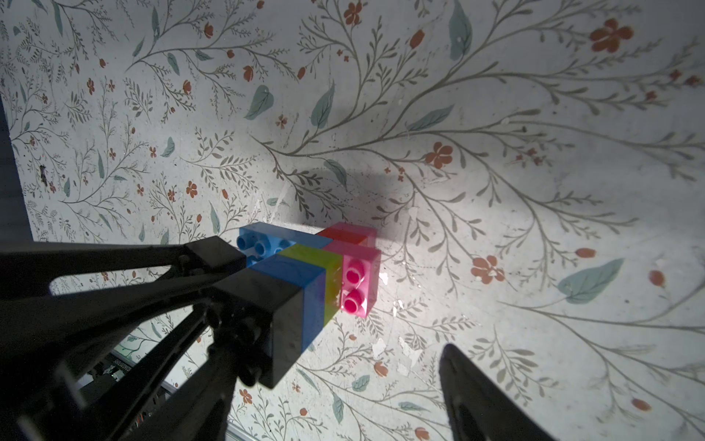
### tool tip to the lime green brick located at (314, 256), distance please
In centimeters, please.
4.8 cm

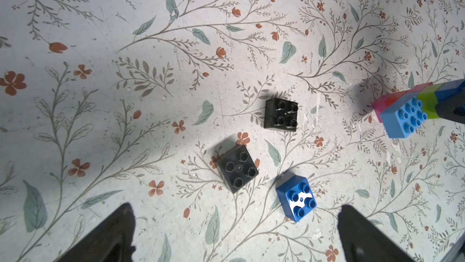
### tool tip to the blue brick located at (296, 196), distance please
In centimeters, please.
13.1 cm

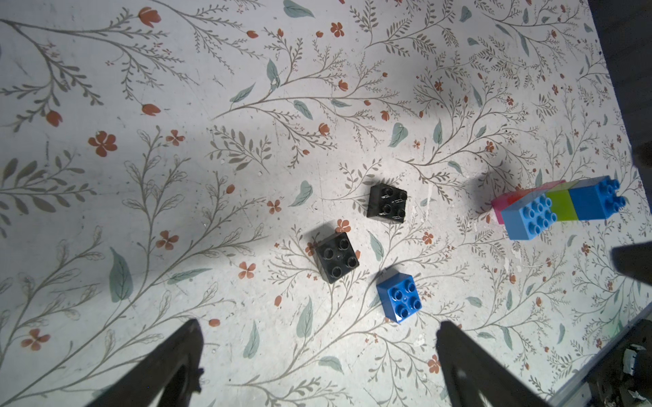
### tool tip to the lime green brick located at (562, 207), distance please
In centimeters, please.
28.7 cm

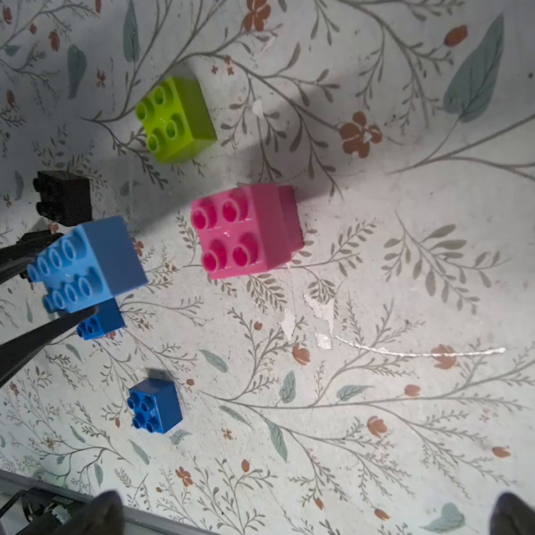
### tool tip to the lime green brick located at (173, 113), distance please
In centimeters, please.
18.7 cm

